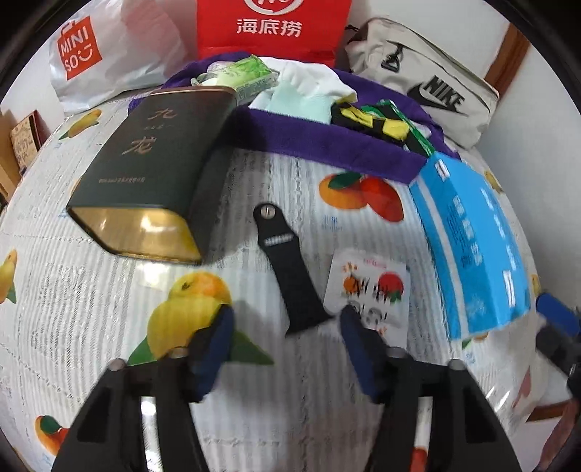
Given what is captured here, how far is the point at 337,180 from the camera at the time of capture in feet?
0.612

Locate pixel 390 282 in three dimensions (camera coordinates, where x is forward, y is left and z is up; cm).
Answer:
(15.1, -7.6, -2.2)

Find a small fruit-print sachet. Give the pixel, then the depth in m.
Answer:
(370, 291), 0.145 m

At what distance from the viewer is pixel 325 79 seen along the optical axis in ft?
0.619

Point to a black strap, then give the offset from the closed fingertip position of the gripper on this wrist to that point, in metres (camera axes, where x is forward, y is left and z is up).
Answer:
(287, 265), offset (0.013, -0.001, 0.026)

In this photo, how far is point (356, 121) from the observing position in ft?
0.625

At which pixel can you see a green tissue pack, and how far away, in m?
(251, 74), 0.163 m

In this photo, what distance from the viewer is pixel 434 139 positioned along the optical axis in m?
0.225

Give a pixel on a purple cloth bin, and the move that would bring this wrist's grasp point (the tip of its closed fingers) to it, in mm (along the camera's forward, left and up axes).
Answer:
[327, 145], offset (46, -35, 127)

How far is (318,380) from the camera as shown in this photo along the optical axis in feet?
0.374

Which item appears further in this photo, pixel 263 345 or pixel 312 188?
pixel 312 188

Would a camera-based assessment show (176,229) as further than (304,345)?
No

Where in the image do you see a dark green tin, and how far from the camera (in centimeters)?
(153,171), 8.4 centimeters

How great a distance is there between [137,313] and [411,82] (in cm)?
46.5

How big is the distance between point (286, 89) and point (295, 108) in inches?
1.02

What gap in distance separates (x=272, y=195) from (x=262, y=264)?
0.187ft

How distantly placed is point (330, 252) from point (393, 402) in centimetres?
11.3

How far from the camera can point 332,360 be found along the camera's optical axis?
0.121m

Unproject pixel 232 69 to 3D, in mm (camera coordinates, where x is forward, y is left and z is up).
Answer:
(164, 55, 185)

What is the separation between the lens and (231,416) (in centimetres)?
9.7

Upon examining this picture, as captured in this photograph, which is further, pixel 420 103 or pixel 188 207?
pixel 420 103

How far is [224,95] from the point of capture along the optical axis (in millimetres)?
124

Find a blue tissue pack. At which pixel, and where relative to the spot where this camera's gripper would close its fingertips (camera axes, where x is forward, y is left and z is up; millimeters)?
[472,247], offset (-9, -136, 38)
